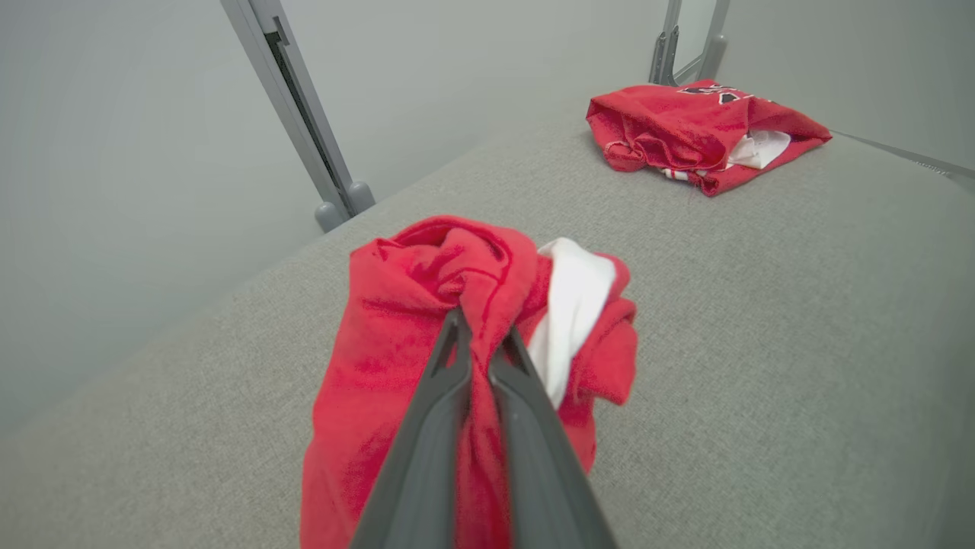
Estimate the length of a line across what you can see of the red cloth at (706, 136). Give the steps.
Real size: about 20.9 cm
Edge pixels: (590, 104), (790, 160)
Apparent size = sqrt((790 - 590)^2 + (160 - 104)^2) = 208 px
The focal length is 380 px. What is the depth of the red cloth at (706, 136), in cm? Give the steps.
Distance = focal length * real size / apparent size = 380 * 20.9 / 208 = 38.2 cm
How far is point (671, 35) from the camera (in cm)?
101.9
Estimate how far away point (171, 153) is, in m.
0.462
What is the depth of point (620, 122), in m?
0.392
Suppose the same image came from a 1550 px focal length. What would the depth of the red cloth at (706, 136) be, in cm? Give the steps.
Distance = focal length * real size / apparent size = 1550 * 20.9 / 208 = 155.7 cm
